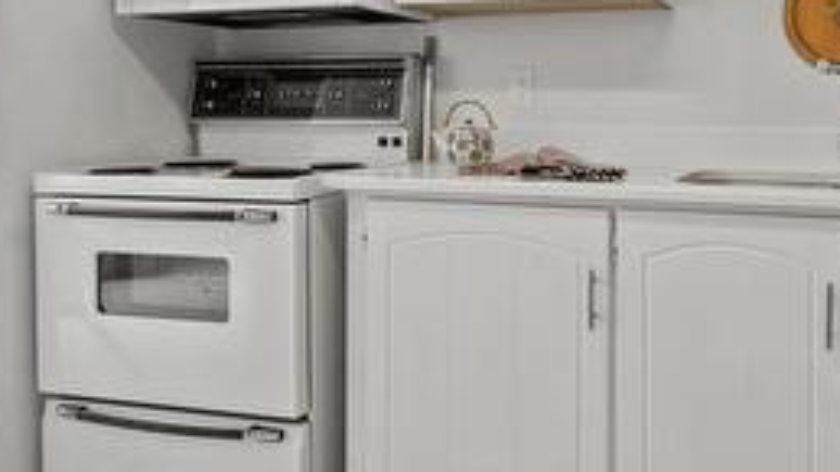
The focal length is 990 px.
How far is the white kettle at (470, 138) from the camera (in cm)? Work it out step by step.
Edges: (466, 97), (466, 170)
Physical size ≈ 20.3 cm
Size in pixels = 170 − 97 = 73 px
Distance from the camera = focal length × physical size ÷ size in pixels = 990 × 20.3 ÷ 73 = 275.3 cm
